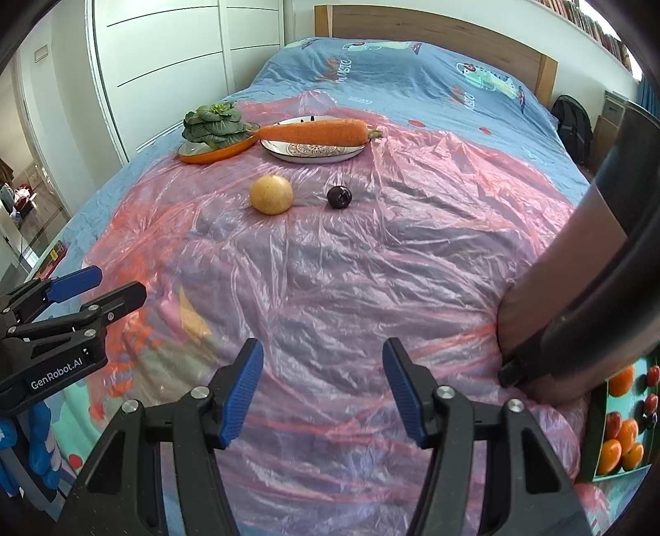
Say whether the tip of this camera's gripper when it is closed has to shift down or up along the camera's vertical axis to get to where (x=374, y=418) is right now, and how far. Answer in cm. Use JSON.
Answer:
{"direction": "down", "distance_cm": 6.0}

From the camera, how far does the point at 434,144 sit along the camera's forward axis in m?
0.394

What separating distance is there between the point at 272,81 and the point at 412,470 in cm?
123.1

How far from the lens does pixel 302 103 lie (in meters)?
0.476

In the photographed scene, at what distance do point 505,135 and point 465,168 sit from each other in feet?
1.487

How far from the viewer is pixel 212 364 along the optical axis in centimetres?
18.0

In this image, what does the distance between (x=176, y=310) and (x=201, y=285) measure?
35 millimetres

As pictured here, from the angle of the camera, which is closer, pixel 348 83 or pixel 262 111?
pixel 262 111

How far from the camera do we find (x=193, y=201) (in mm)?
298

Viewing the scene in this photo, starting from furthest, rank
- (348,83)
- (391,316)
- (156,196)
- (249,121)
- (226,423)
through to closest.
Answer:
(348,83) → (249,121) → (156,196) → (391,316) → (226,423)

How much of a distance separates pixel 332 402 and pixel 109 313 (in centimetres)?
15.8

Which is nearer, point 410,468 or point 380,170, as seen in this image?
point 410,468

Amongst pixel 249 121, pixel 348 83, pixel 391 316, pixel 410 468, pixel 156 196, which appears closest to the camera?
pixel 410 468

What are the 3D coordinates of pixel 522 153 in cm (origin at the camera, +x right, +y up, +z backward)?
(54.9, 33.9, -47.0)

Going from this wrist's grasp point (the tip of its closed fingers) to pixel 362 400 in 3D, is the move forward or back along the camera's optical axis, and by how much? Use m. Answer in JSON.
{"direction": "forward", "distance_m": 0.032}

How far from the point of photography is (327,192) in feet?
0.936

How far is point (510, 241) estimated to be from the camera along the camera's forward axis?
0.226 meters

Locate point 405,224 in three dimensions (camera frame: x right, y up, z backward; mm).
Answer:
(87, 54, -252)

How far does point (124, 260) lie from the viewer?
0.236 metres

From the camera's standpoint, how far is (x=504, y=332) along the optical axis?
0.185m

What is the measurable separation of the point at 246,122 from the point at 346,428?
1.876ft

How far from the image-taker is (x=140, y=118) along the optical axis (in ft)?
2.195

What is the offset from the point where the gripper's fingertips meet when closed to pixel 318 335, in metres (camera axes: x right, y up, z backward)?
(-0.004, -0.009, -0.067)

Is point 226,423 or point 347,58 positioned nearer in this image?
point 226,423

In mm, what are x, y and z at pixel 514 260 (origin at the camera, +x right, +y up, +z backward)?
(214, 18, -223)

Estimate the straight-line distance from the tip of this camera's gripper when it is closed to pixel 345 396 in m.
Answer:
0.062

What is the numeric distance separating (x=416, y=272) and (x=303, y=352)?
124mm
